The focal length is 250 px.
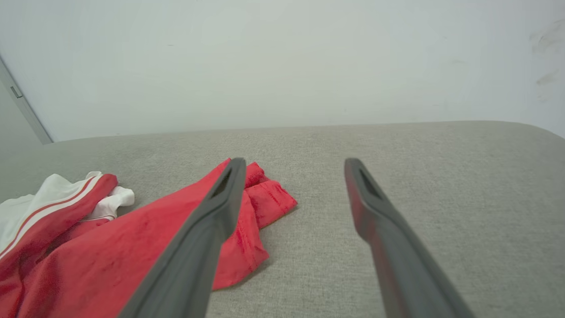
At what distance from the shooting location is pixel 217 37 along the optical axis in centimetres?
56.9

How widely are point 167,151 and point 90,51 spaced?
45.9 centimetres

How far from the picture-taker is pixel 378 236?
0.07 m

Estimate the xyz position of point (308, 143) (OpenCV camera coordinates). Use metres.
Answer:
(0.041, -0.025, 0.394)

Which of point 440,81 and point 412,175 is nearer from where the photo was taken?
point 412,175

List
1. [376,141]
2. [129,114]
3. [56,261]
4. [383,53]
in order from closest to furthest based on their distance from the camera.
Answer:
[56,261], [376,141], [383,53], [129,114]

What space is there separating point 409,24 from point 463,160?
33.2 centimetres

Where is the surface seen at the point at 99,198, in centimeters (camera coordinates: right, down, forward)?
(-21.6, 4.7, 29.5)

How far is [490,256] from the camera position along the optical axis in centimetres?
19.9

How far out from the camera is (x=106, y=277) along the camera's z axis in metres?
0.20

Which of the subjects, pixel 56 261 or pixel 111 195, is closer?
pixel 56 261

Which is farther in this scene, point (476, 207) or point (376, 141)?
point (376, 141)

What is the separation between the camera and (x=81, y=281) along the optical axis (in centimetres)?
20.0

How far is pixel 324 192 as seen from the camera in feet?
0.94

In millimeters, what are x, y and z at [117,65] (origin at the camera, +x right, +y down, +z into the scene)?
(-435, -247, 649)

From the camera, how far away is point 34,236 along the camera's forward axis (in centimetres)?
22.4

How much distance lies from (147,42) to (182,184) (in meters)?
0.46

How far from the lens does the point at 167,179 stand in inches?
13.80

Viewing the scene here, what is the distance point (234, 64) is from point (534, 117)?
72.2 centimetres

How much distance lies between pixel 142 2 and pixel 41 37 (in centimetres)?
33.6

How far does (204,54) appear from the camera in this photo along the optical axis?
0.59m

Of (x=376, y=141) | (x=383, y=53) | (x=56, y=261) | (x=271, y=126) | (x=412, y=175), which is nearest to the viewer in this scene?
(x=56, y=261)

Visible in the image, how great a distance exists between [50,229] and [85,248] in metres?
0.07
